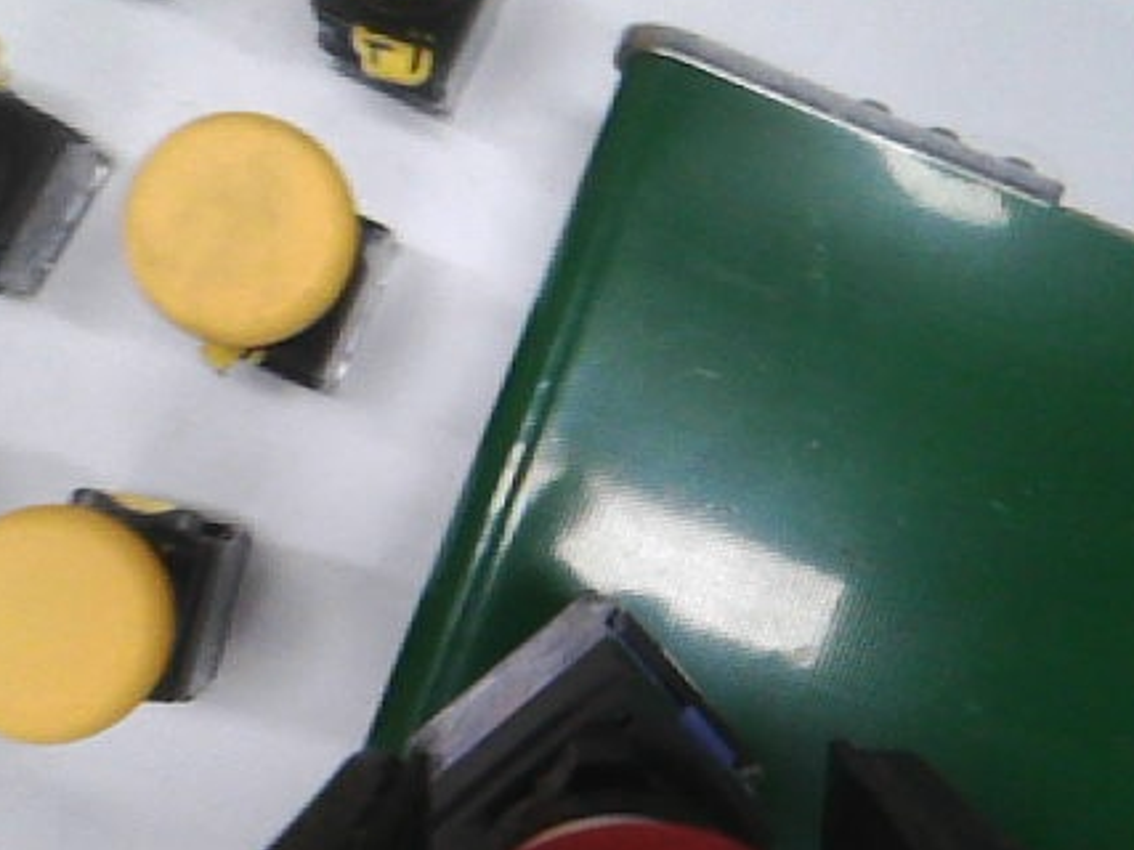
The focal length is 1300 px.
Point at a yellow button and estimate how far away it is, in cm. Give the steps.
Location: (51, 601)
Opposite edges: (51, 506), (51, 742)
Apparent span = 742 − 506 = 236 px
Physical span ≈ 3.8 cm
Depth = focal length × physical span / apparent span = 1300 × 3.8 / 236 = 20.9 cm
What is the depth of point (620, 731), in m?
0.15
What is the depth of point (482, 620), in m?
0.22
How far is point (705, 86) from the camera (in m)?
0.22
